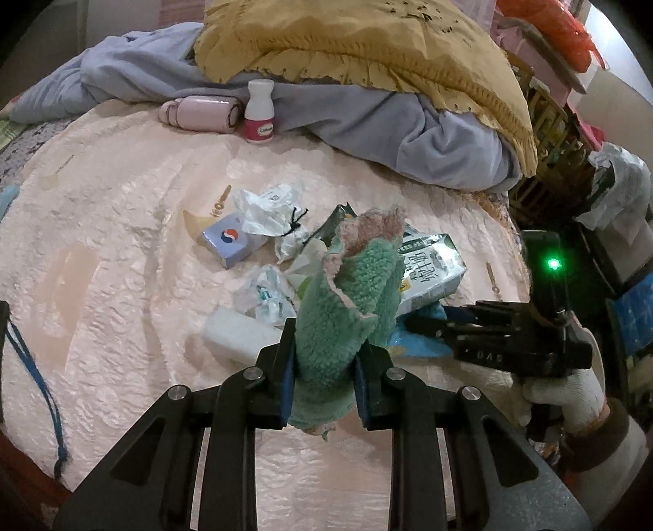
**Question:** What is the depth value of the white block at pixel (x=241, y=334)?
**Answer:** 6.5 in

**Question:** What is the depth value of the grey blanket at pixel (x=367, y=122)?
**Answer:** 12.9 in

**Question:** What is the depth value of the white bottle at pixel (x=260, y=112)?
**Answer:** 13.1 in

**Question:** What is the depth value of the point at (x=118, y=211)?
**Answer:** 9.1 in

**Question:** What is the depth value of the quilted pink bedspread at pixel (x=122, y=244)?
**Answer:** 8.3 in

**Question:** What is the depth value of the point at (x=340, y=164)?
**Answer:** 14.4 in

